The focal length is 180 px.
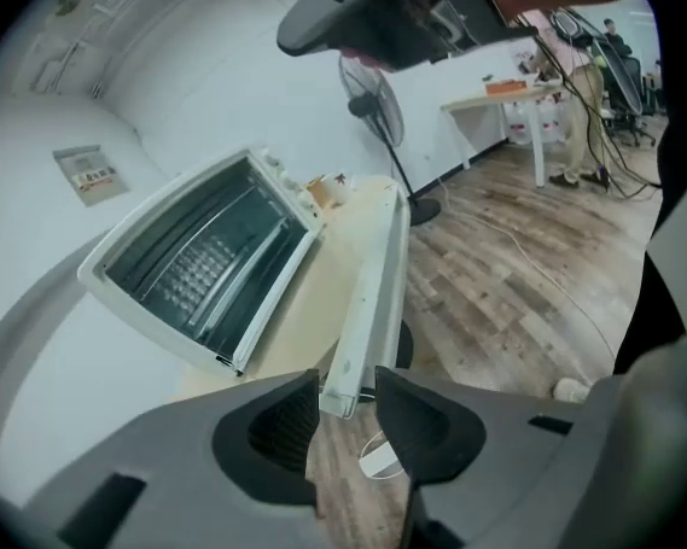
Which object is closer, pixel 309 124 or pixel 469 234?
pixel 469 234

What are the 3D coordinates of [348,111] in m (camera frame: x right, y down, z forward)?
(0.046, -1.416, 1.288)

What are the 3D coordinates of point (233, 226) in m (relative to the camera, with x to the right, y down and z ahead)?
(-0.303, -0.136, 0.454)

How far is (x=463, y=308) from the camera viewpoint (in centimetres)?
86.4

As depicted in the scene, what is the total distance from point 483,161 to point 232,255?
2.652 m

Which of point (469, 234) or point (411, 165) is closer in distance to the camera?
point (469, 234)

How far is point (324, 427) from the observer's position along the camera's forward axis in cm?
80.0

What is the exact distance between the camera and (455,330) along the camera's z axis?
32.15 inches

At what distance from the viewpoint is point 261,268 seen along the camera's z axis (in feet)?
1.193

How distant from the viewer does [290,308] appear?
1.029 feet

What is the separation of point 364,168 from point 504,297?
1.533 metres

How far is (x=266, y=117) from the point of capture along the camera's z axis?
118.4 cm

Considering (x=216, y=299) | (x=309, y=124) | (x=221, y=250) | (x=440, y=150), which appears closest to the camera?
(x=216, y=299)

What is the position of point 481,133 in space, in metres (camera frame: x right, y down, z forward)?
(1.614, -1.668, 1.540)

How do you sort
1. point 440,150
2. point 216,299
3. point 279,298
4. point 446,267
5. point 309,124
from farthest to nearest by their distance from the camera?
point 440,150, point 309,124, point 446,267, point 216,299, point 279,298

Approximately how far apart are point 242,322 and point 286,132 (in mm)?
1651

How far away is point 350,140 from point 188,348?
1.822 m

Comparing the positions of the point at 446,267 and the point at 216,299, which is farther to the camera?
the point at 446,267

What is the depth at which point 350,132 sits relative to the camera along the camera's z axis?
139.2cm

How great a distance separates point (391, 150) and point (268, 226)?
4.440ft

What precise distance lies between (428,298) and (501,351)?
49.6cm

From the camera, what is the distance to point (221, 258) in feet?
1.536

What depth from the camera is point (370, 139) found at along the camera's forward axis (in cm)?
145.7
